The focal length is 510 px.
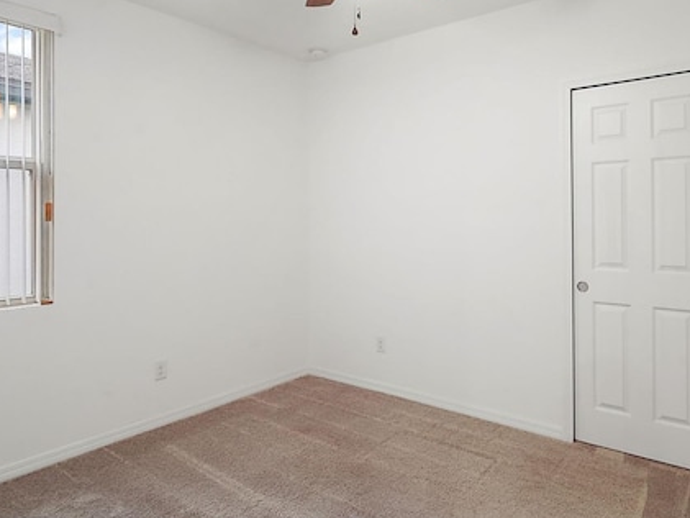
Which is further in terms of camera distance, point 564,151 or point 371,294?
point 371,294

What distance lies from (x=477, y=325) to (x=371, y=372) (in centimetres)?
100

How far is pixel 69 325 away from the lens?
2977 millimetres

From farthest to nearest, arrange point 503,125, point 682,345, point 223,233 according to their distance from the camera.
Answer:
point 223,233, point 503,125, point 682,345

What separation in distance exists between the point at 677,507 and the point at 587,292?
1.12 metres

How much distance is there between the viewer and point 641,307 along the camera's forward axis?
2719mm

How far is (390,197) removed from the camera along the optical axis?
3.77m

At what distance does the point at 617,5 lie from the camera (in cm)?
265

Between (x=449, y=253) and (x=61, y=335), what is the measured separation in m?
2.35

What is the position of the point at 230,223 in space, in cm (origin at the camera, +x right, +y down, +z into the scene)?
(-81, -26, 375)

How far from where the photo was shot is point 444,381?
11.6 feet

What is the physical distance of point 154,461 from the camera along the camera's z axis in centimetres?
293

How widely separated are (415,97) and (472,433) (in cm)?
226

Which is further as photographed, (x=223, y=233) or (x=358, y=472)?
(x=223, y=233)

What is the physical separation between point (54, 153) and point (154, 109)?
0.66 m

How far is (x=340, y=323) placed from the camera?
4.16 metres

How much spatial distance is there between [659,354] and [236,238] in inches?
110

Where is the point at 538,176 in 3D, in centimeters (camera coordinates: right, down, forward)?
(117, -50, 301)

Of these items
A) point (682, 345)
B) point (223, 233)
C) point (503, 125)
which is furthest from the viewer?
point (223, 233)

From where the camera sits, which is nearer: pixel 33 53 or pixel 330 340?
pixel 33 53

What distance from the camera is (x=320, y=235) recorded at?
424 cm

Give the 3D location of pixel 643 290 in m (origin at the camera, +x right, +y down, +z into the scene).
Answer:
(1.63, 0.17, 2.71)

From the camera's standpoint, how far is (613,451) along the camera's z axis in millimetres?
2836
